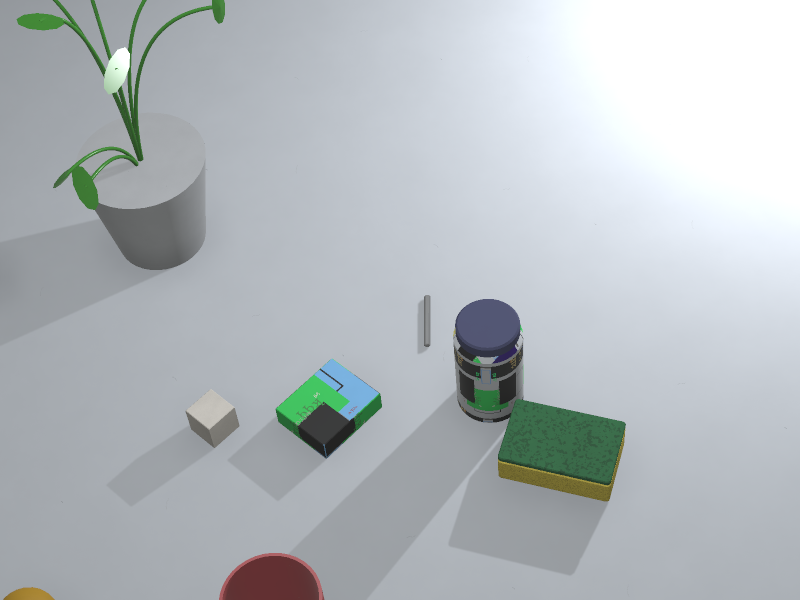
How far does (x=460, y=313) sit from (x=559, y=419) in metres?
0.146

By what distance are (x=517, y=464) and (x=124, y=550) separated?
394 mm

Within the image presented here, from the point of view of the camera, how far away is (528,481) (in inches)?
59.99

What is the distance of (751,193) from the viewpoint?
5.721ft

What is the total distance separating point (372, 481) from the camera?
154.4 centimetres

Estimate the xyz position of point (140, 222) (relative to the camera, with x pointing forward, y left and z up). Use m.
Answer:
(1.644, 0.276, 0.082)

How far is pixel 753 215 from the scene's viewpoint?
1.724 meters

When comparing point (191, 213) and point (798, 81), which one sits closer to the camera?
point (191, 213)

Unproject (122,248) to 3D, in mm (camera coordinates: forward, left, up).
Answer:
(1715, 308, 57)

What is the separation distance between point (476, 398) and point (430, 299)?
0.570 feet

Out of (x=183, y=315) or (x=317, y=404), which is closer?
(x=317, y=404)

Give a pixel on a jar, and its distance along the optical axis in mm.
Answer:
(488,360), 1489 mm

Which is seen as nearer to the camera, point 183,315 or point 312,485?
point 312,485

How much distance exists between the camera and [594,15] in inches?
76.51

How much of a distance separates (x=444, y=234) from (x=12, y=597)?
619mm

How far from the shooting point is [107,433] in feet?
5.254

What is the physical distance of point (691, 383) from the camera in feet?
5.218

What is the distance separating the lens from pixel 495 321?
1.496 m
